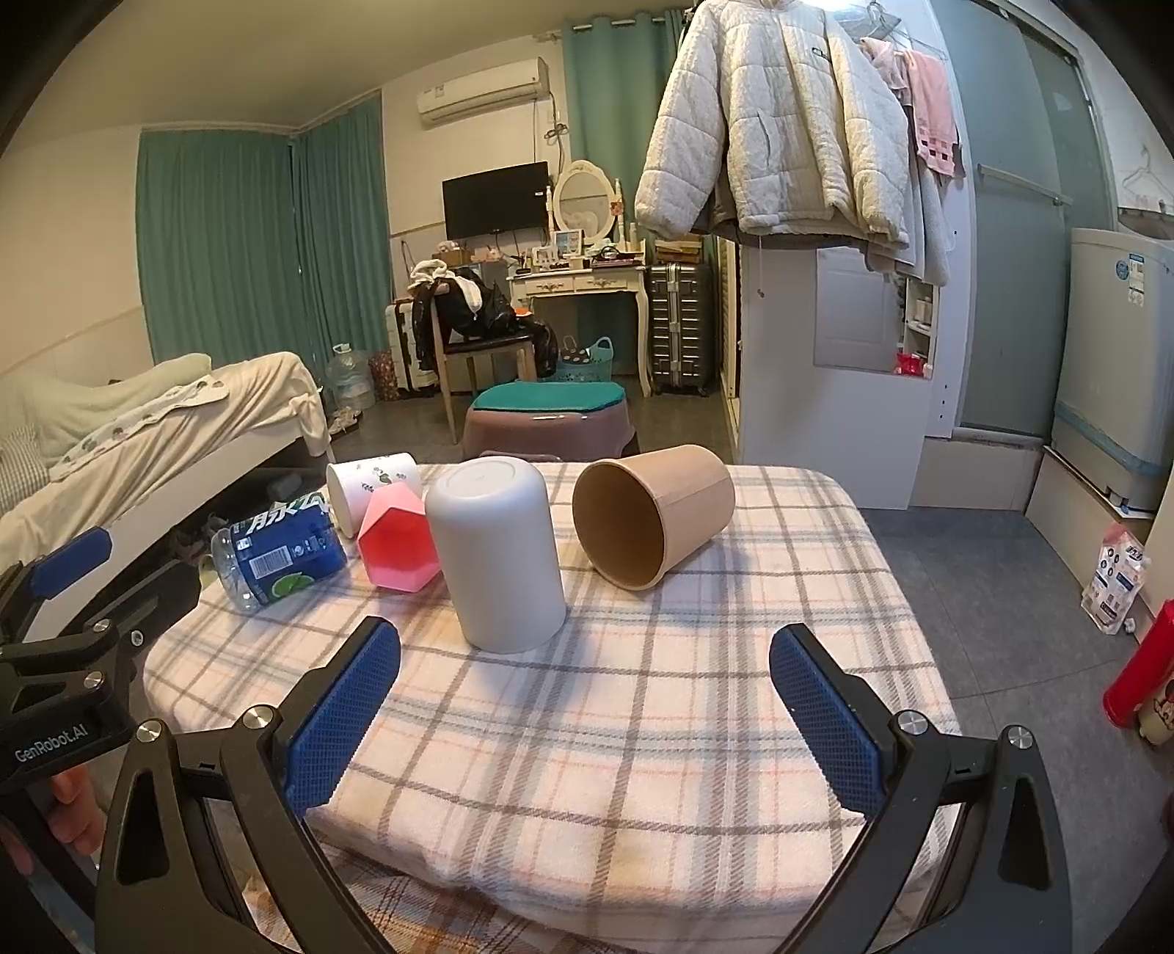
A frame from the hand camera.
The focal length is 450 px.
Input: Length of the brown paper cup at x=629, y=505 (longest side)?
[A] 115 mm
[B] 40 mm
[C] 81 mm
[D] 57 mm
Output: [A]
